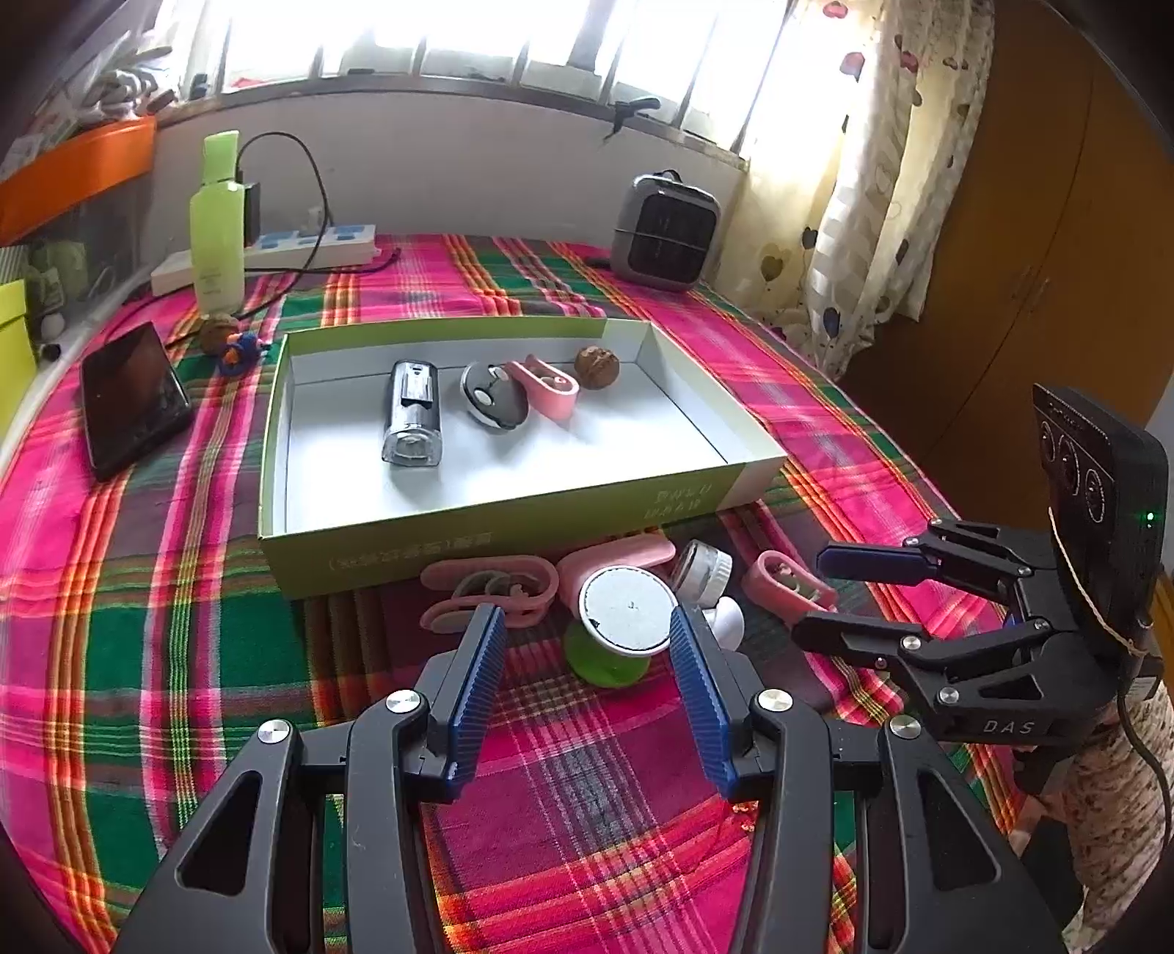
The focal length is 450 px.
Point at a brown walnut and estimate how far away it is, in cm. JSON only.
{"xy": [596, 366], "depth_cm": 26.7}
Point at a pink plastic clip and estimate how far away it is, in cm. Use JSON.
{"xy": [546, 384], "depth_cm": 24.0}
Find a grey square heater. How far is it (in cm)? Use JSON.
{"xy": [664, 232], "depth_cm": 43.6}
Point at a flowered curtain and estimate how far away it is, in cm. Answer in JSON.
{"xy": [866, 183], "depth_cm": 44.4}
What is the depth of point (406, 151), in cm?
43.0
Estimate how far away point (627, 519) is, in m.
0.194
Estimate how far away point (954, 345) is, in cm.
73.3
